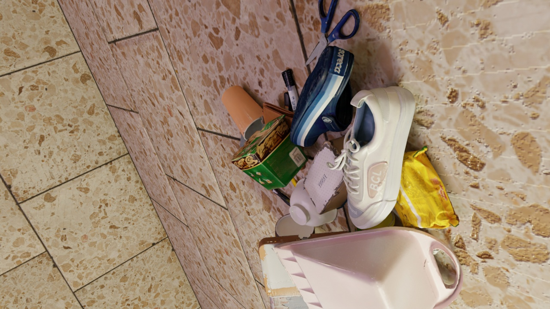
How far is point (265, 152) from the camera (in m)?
0.73
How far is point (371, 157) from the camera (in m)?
0.55
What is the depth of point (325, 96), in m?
0.60
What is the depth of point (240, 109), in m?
0.88
